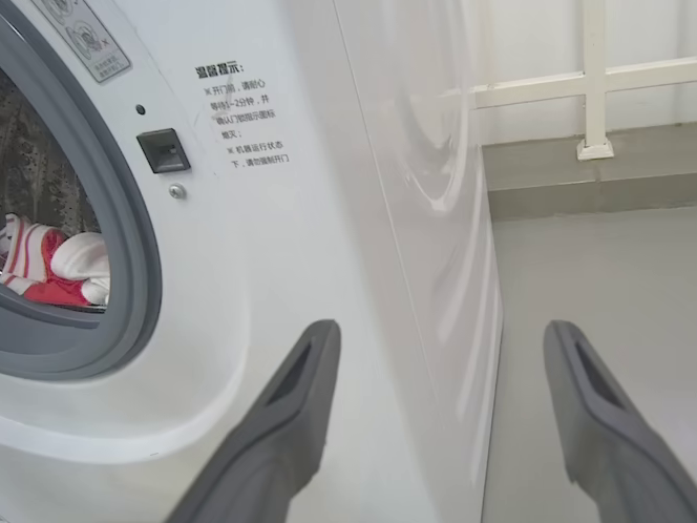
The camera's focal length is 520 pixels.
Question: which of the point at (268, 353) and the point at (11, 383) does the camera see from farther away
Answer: the point at (11, 383)

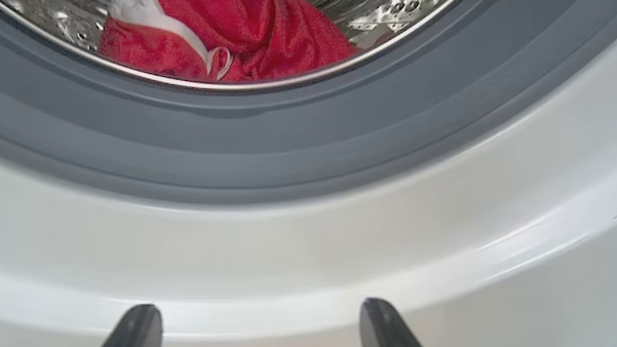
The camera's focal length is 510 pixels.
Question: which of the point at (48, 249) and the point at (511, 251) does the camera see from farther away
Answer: the point at (511, 251)

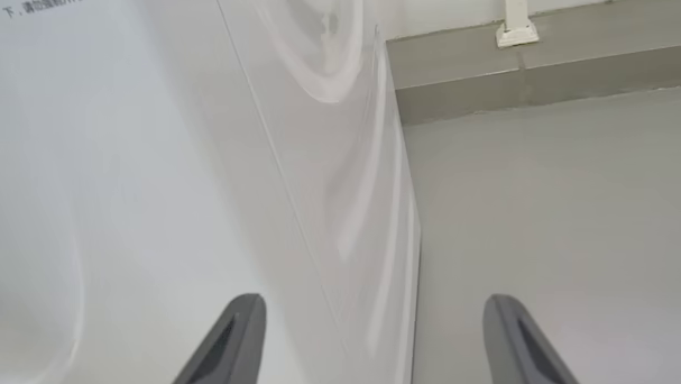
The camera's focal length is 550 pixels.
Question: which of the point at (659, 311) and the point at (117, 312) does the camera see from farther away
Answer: the point at (659, 311)

